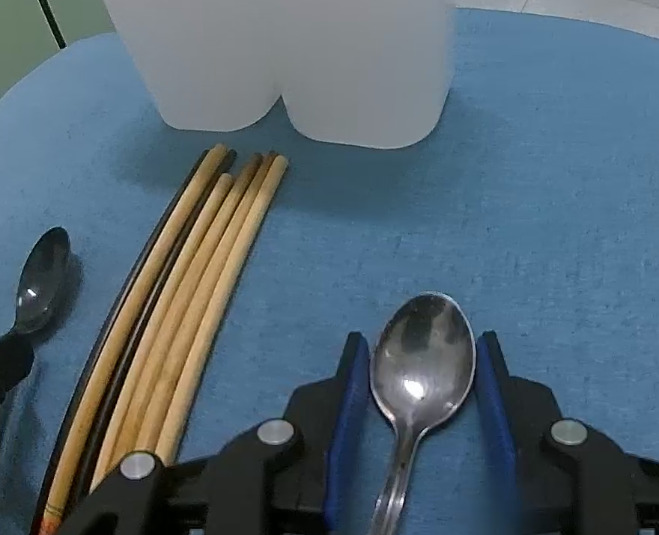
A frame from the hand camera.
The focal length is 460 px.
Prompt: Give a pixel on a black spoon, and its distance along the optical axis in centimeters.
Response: (x=43, y=281), 14.7 cm

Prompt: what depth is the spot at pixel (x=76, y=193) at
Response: ~21.5 cm

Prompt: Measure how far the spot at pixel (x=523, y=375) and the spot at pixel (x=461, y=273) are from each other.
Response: ~4.0 cm

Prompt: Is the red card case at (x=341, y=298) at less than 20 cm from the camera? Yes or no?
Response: Can't see any red card case

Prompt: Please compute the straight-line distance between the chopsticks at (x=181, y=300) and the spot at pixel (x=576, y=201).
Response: ~15.0 cm

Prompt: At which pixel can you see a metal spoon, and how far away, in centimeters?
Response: (x=421, y=360), 12.3 cm

